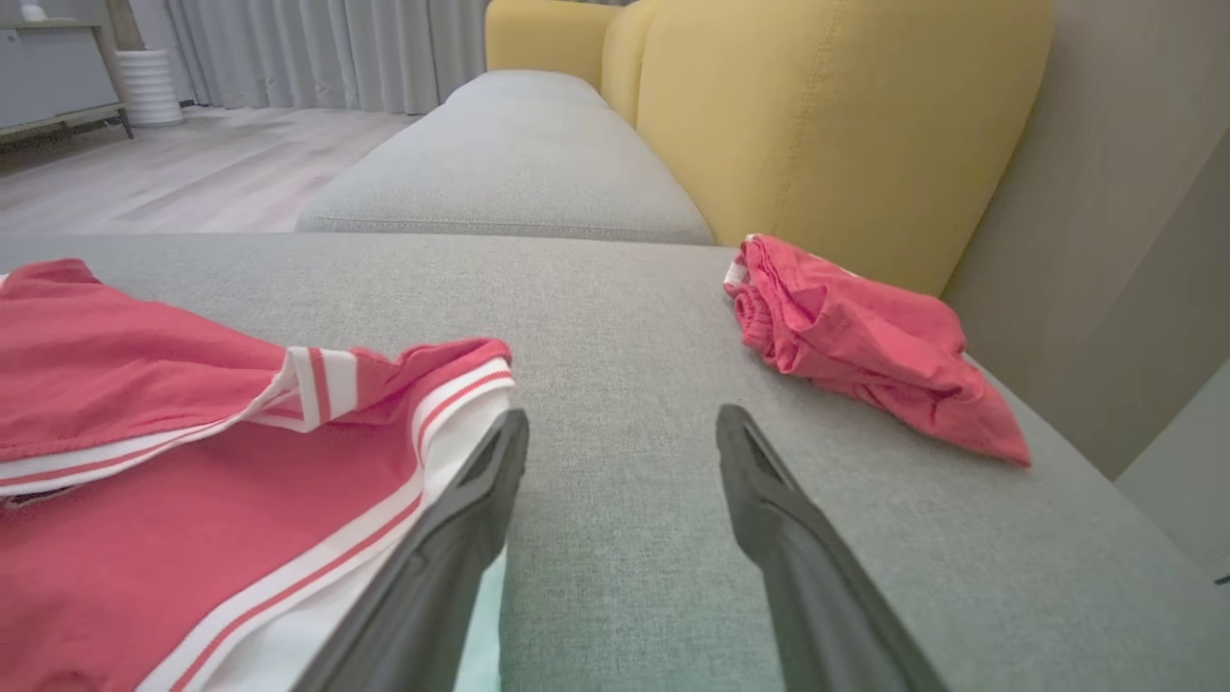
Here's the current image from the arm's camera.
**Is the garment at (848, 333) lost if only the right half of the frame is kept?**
no

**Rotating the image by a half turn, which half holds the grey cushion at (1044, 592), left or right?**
left

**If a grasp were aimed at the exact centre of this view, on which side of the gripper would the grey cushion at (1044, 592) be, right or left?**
right

